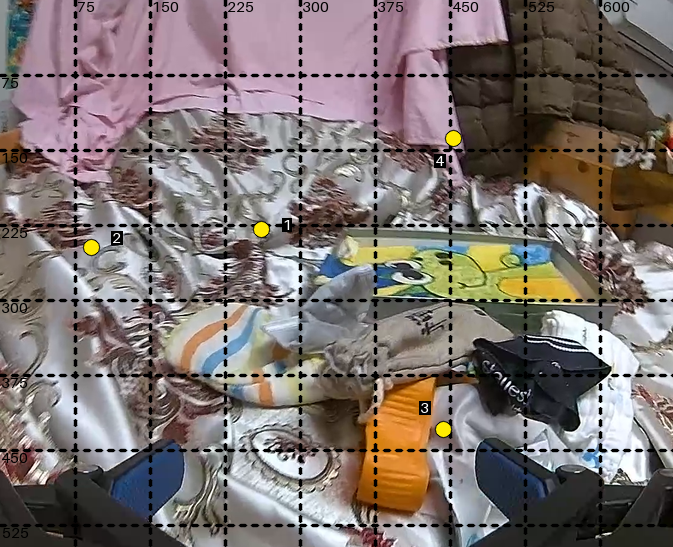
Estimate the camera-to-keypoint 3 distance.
~29.7 centimeters.
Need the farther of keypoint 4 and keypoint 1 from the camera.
Keypoint 4.
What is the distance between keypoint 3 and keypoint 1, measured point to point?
~47.4 centimeters.
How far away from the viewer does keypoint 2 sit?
~48.4 centimeters.
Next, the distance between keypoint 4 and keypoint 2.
~80.0 centimeters.
